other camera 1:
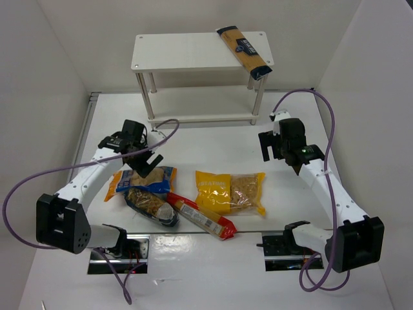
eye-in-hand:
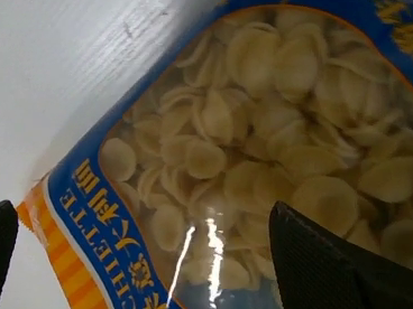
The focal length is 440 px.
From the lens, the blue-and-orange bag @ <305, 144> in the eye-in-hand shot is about 159 millimetres away.
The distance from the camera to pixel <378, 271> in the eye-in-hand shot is 90 millimetres.
